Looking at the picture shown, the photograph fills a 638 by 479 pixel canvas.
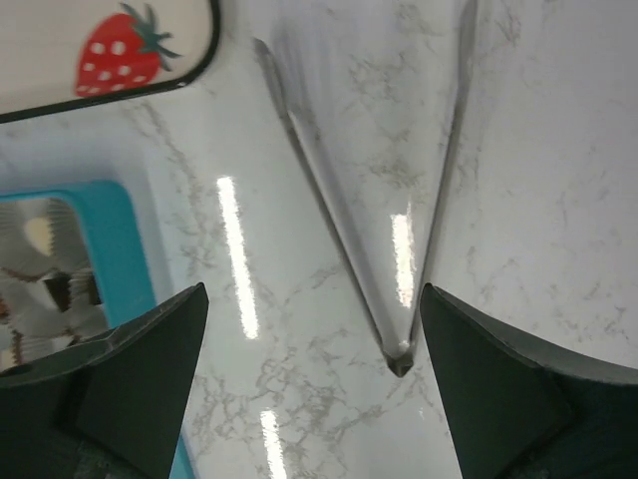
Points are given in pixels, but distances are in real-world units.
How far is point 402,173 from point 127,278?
23.0 centimetres

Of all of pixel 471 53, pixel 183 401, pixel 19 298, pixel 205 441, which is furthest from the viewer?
pixel 205 441

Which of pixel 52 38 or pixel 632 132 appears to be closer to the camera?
pixel 632 132

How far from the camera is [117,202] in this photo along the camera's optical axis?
12.05 inches

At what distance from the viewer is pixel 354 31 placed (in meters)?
0.27

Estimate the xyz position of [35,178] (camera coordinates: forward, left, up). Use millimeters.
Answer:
(328, 240, 53)

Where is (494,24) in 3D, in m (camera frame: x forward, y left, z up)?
(0.258, -0.119, 0.144)

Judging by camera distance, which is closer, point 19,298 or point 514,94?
point 514,94

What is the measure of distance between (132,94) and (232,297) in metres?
0.18

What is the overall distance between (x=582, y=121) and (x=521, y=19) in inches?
3.18

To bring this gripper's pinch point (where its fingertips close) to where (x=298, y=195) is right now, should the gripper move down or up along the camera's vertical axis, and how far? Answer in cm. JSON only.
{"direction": "up", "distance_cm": 5.6}

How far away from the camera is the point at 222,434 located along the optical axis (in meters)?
0.38

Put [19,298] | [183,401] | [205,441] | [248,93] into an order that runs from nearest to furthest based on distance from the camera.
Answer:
[183,401], [248,93], [19,298], [205,441]

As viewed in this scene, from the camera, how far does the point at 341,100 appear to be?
0.28 metres

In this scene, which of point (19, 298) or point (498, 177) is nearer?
point (498, 177)

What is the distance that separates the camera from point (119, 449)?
84mm

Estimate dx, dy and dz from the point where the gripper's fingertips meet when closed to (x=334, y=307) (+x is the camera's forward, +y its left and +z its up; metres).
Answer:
(0.179, -0.017, -0.036)

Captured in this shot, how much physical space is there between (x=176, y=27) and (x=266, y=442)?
1.202 ft

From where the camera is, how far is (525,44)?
0.26 meters

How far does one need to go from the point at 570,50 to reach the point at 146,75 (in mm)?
296

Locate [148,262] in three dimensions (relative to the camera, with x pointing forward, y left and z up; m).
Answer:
(0.337, 0.147, -0.020)

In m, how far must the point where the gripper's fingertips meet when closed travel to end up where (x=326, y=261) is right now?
0.17

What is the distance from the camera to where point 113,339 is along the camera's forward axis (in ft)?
0.31

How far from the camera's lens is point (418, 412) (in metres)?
0.35

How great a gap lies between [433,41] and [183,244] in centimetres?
24.6

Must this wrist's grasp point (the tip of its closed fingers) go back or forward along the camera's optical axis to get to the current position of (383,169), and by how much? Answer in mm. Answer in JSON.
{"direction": "forward", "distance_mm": 143}

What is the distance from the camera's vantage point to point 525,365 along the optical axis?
0.249 ft
